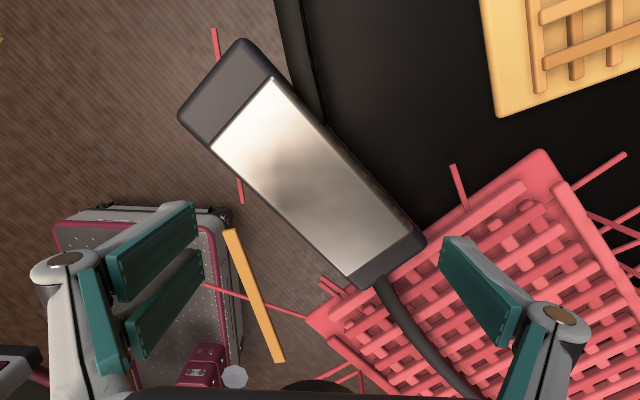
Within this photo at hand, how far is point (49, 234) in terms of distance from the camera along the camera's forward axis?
112.4cm

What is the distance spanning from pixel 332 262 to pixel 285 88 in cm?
13.2

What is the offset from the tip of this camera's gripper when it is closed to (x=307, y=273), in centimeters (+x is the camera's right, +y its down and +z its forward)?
(-5.6, 30.9, 103.9)

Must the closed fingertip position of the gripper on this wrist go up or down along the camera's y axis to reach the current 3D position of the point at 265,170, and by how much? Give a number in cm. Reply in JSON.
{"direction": "up", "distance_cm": 4.4}

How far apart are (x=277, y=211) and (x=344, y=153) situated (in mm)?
65

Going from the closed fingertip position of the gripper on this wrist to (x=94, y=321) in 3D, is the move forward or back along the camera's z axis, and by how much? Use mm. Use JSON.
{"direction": "back", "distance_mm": 75}

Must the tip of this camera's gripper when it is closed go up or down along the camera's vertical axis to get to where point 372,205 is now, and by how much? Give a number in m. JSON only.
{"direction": "up", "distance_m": 0.020}

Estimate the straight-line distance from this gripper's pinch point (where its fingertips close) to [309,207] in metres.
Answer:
0.063

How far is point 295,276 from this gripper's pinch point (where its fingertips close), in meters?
1.100

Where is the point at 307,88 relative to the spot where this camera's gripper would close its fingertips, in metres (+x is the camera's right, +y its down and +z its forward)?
(-0.009, -0.101, 0.049)

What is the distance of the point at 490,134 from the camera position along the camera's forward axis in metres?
0.220

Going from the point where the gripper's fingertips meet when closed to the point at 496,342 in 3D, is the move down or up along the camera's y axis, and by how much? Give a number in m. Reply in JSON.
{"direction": "down", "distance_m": 0.025}

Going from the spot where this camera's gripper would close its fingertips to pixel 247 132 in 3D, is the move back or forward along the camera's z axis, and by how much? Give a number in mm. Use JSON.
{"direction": "forward", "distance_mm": 41}

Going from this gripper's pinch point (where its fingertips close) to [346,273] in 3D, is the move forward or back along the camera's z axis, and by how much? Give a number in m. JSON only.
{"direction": "forward", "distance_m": 0.080}

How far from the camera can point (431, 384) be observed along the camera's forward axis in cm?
29.6

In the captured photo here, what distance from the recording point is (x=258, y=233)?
110.3 cm

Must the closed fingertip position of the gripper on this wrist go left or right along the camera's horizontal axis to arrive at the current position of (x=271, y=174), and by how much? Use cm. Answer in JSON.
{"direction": "left", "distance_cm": 3.4}

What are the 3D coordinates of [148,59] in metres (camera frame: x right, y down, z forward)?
(-0.582, -0.477, 0.878)

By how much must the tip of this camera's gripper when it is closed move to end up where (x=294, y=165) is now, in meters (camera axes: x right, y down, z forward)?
(-0.018, -0.047, 0.048)

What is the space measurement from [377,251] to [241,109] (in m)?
0.141
